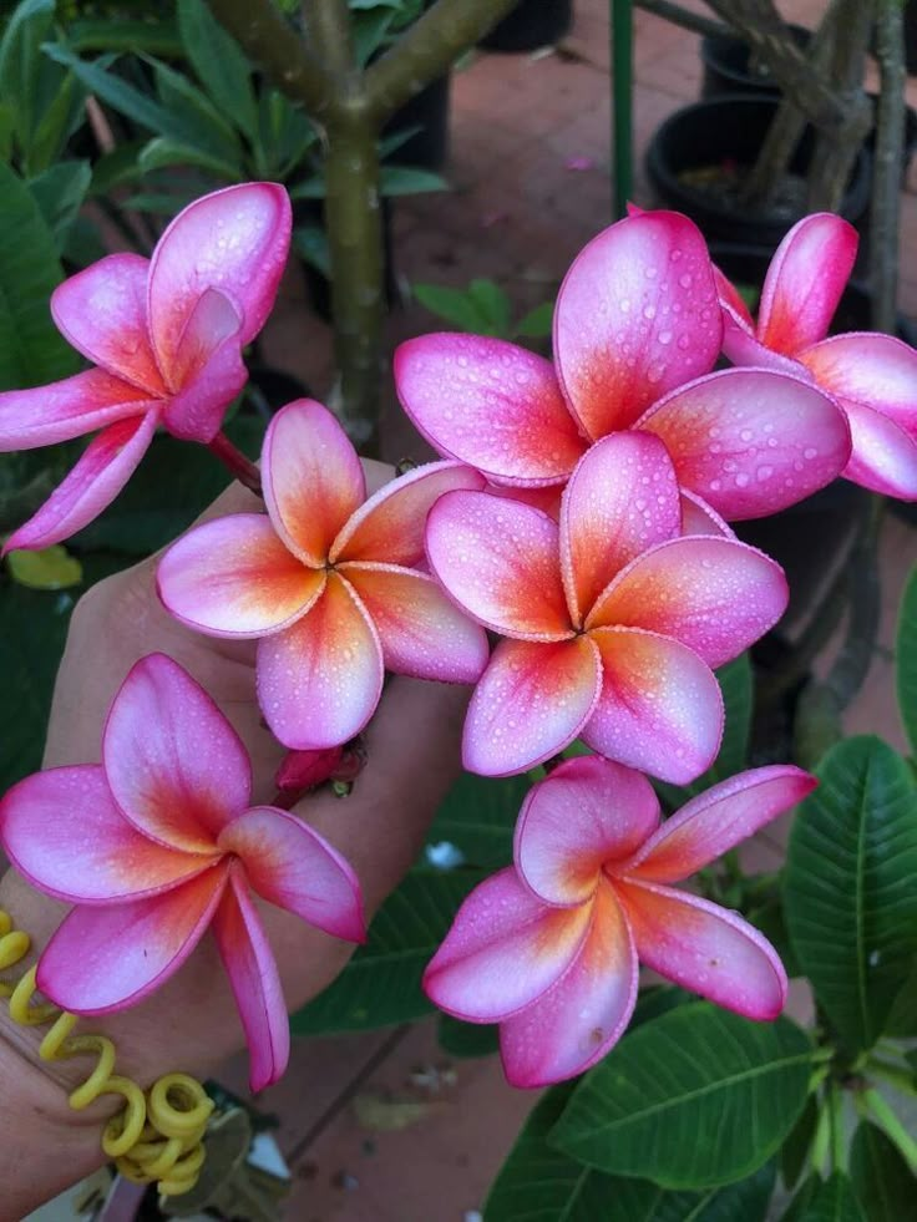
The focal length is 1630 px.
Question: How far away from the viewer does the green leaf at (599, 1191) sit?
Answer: around 50.0 cm

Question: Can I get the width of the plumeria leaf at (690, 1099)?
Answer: around 5.1 cm

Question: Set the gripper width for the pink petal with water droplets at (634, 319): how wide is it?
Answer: around 3.3 cm

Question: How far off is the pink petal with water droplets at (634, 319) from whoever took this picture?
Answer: around 32.5 cm

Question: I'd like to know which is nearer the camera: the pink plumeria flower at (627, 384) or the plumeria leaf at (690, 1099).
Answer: the pink plumeria flower

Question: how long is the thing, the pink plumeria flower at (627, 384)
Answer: around 8.9 cm

